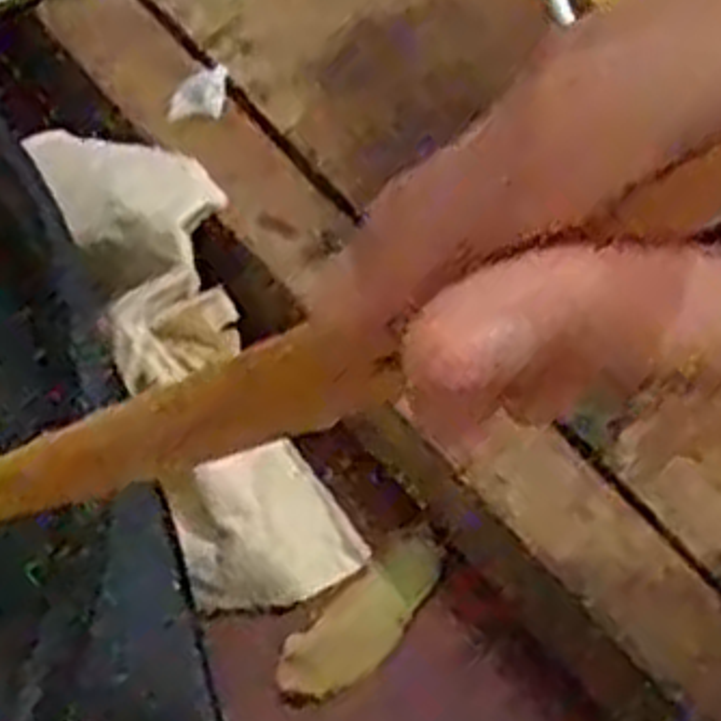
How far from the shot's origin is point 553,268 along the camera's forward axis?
16.2cm

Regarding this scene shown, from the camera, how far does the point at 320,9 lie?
1.373 feet

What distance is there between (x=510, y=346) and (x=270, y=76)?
0.838 feet

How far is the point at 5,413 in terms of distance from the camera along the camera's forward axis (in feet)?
1.088

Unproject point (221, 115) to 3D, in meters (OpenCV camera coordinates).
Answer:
(-0.036, -0.063, 0.393)

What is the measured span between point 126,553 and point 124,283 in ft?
0.240

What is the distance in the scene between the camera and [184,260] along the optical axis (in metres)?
0.347

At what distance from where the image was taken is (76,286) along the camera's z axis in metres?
0.347

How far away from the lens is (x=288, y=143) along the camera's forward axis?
38.9cm

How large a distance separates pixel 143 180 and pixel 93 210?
0.051 feet

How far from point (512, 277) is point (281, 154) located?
0.231 meters

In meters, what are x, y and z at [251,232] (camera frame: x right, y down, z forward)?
(-0.027, -0.031, 0.371)

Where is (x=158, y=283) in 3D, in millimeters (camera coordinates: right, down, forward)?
(-46, -18, 347)

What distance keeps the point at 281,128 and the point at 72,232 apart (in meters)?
0.067

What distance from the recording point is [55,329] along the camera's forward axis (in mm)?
342

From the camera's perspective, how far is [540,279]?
0.161 meters

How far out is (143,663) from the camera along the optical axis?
0.293m
